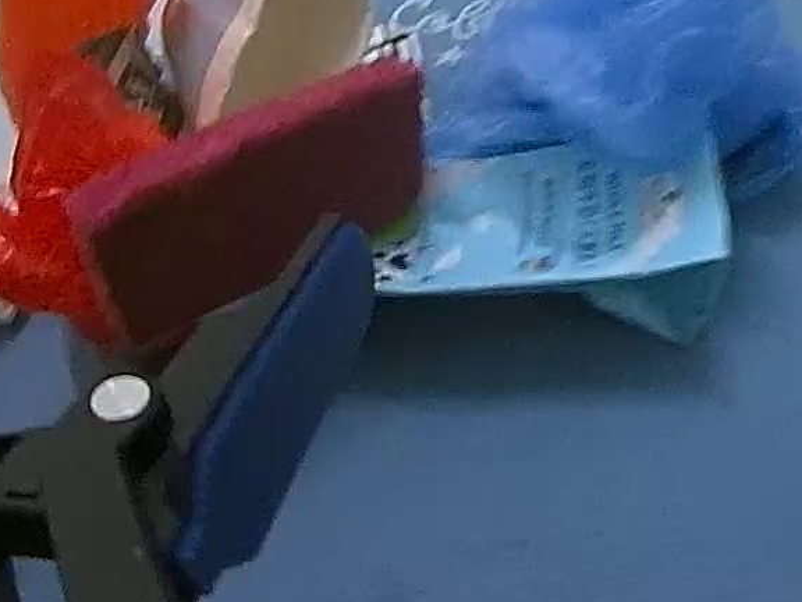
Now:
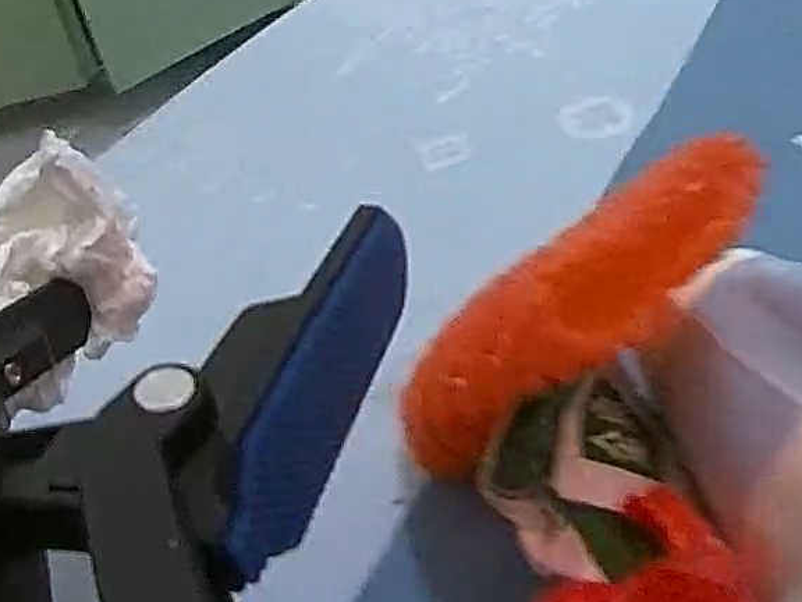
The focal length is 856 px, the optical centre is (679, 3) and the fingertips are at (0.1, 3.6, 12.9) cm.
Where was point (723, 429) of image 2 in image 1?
[191, 69]
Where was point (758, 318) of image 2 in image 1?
out of view
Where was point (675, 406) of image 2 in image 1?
[178, 71]
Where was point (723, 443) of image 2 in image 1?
[191, 79]
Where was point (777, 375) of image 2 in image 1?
[217, 15]
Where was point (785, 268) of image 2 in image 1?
out of view
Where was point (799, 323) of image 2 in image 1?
out of view
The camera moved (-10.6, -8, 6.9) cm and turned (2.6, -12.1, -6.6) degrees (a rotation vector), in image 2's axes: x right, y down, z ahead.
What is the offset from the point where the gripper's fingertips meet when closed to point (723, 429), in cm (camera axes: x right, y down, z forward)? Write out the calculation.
Same point in image 1: (191, 69)
Lens distortion: too large to triangulate
Depth ≈ 17.7 cm
Right of the camera ≈ 1.0 cm
Down from the camera ≈ 9.7 cm
Offset = (right, down, depth) − fingertips = (1.0, 9.7, 17.7) − (0.1, 3.6, 12.9) = (0.9, 6.1, 4.8) cm
Between the fingers? no
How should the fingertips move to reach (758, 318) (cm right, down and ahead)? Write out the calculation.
Same point in image 1: out of view, so can't triangulate
Depth ≈ 18.7 cm
Right of the camera ≈ 1.8 cm
Down from the camera ≈ 7.3 cm
Offset = (right, down, depth) − fingertips = (1.8, 7.3, 18.7) − (0.1, 3.6, 12.9) = (1.7, 3.7, 5.8) cm
Between the fingers? no
